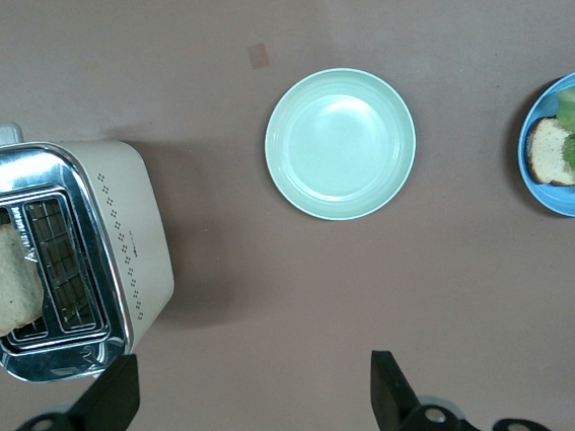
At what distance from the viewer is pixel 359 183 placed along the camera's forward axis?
546 millimetres

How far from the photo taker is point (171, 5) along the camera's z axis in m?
0.505

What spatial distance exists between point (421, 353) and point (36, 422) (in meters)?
0.592

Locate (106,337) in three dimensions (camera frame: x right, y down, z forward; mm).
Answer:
(-187, 126, 404)

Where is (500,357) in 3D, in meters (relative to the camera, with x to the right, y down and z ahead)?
(0.328, 0.219, 0.606)

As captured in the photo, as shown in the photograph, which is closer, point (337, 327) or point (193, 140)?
point (193, 140)

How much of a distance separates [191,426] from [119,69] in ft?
1.815

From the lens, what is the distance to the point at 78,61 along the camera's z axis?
0.518 m

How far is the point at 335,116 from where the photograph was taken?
528 mm

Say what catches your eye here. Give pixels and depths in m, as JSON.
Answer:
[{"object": "beige toaster", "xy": [126, 228], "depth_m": 0.429}, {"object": "mint-green plate", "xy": [279, 157], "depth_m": 0.530}]

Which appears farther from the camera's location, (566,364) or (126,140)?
(566,364)

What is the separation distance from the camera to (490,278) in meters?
0.581

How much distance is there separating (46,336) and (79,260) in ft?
0.312

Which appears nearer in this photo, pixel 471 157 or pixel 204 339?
pixel 471 157

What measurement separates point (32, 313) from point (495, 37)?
25.36 inches

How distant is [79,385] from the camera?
2.020ft

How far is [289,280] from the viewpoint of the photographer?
1.906 ft

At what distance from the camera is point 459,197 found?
1.829ft
